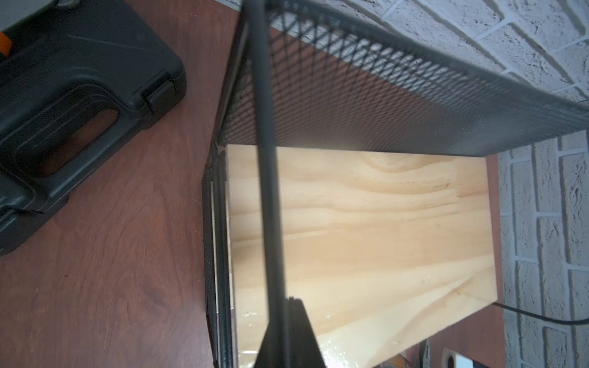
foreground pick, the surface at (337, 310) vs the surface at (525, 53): surface at (337, 310)
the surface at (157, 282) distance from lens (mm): 244
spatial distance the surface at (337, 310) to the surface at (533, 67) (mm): 630
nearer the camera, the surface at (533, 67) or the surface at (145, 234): surface at (145, 234)
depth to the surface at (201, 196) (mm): 270
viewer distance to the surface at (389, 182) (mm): 175
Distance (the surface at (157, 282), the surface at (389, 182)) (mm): 275
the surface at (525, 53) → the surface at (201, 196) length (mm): 643
